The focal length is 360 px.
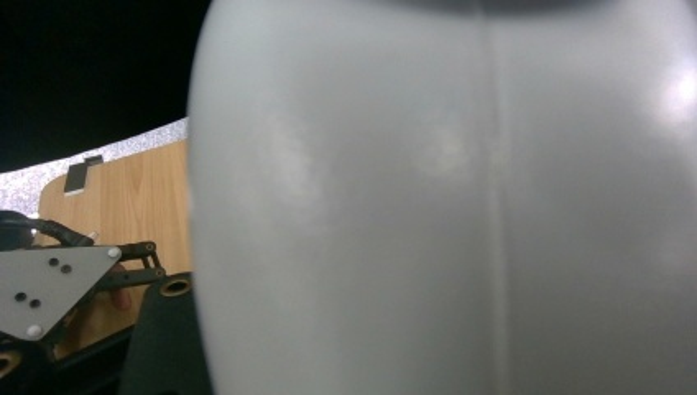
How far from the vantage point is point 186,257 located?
34.4 cm

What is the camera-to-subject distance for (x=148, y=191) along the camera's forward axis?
0.402 meters

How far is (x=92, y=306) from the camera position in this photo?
12.23 inches

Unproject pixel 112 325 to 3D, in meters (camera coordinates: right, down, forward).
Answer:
(-0.199, 0.108, 0.300)

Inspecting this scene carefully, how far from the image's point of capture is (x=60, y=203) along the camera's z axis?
393mm

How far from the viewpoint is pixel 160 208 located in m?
0.386

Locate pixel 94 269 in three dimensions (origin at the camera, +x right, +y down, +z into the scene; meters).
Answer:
(-0.156, 0.044, 0.218)

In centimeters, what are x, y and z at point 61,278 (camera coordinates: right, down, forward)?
(-16.9, 4.8, 21.0)

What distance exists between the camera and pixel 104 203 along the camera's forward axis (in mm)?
394

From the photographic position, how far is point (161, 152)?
1.455ft

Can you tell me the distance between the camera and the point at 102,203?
1.291ft

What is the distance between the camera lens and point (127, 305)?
12.05 inches
